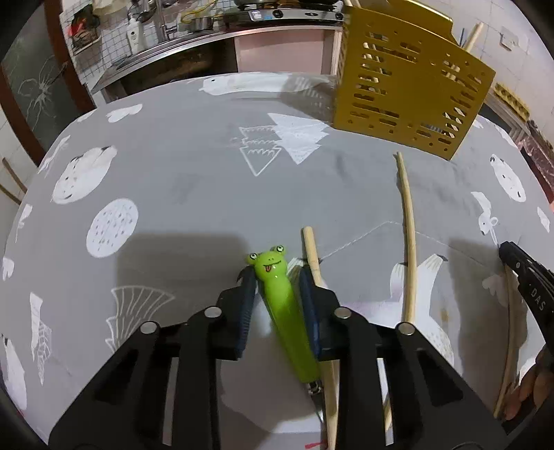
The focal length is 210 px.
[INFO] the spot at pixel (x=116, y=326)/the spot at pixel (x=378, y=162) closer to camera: the spot at pixel (x=116, y=326)
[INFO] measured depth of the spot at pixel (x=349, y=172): 16.4cm
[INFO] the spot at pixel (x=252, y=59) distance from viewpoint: 78.6cm
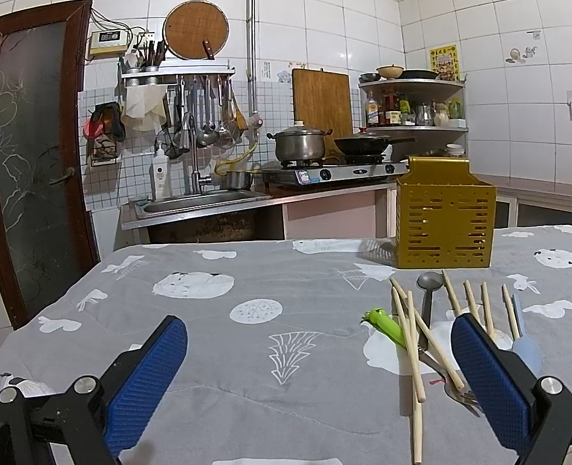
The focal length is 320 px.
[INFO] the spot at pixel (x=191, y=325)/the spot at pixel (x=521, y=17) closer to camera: the spot at pixel (x=191, y=325)
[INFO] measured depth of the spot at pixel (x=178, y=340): 10.7cm
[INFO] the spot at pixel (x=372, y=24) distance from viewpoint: 199.2cm
